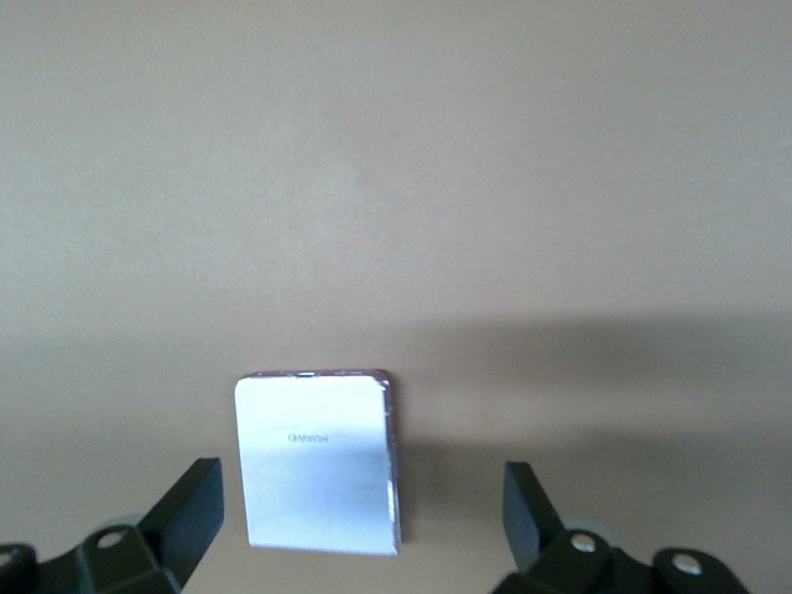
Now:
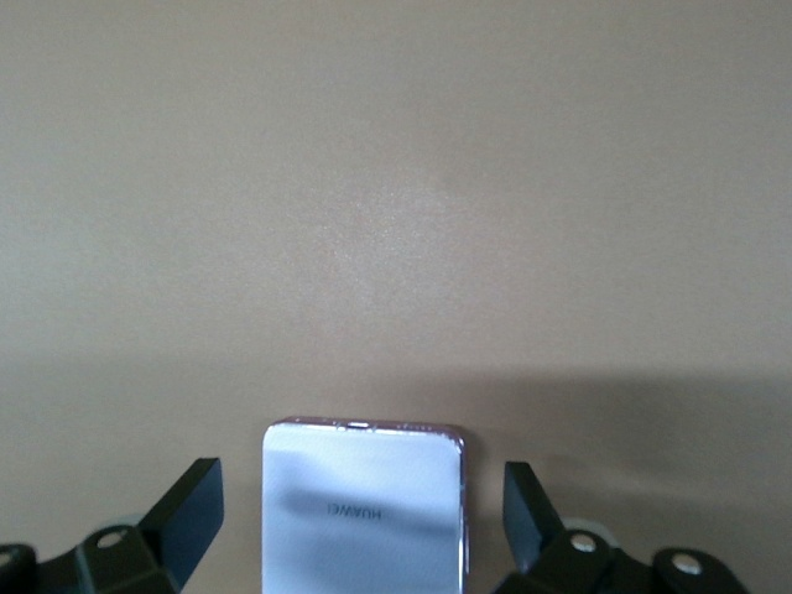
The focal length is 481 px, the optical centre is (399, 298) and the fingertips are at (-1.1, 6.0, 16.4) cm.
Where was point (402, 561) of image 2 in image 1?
[347, 471]
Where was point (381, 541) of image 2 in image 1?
[330, 459]
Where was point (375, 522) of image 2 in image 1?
[324, 445]
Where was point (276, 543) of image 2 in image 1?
[251, 468]
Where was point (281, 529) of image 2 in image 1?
[254, 456]
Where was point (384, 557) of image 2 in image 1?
[333, 470]
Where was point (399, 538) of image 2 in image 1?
[343, 455]
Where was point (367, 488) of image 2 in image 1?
[315, 421]
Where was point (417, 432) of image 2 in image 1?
[350, 376]
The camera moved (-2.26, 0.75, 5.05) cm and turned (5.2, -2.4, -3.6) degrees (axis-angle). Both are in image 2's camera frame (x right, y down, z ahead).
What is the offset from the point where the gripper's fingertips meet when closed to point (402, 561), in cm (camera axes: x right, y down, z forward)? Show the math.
In image 1: (347, 471)
Lens distortion: small
With the camera's turn undone = (347, 471) rotated by (-5.2, 2.4, 3.6) degrees = (353, 518)
Shift in x = 353 - 402 = -49 px
Pixels from centre = 353 - 399 = -46 px
Depth = (focal length * move right - pixels from centre * move ahead) / shift = (481 * (-2.26) - (-46) * 5.05) / (-49) = (-1087.06 - (-232.3)) / (-49) = -854.76 / (-49) = 17.4 cm
Right of the camera = (x - centre x) * depth / focal length = (402 - 399) * 17.4 / 481 = 0.1 cm
Down from the camera = (y - centre y) * depth / focal length = (561 - 298) * 17.4 / 481 = 9.5 cm
From the fingertips = (right, down, depth) - fingertips = (0.1, 9.5, 17.4) - (-1.1, 6.0, 16.4) = (1.2, 3.5, 1.0) cm
Between the fingers? no
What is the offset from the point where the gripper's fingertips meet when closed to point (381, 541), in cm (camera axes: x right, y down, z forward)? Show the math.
In image 1: (330, 459)
Lens distortion: small
With the camera's turn undone = (330, 459) rotated by (-5.2, 2.4, 3.6) degrees = (337, 504)
Shift in x = 337 - 381 = -44 px
Pixels from centre = 337 - 399 = -62 px
Depth = (focal length * move right - pixels from centre * move ahead) / shift = (481 * (-2.26) - (-62) * 5.05) / (-44) = (-1087.06 - (-313.1)) / (-44) = -773.96 / (-44) = 17.6 cm
Right of the camera = (x - centre x) * depth / focal length = (381 - 399) * 17.6 / 481 = -0.7 cm
Down from the camera = (y - centre y) * depth / focal length = (541 - 298) * 17.6 / 481 = 8.9 cm
From the fingertips = (right, down, depth) - fingertips = (-0.7, 8.9, 17.6) - (-1.1, 6.0, 16.4) = (0.4, 2.9, 1.2) cm
Between the fingers? no
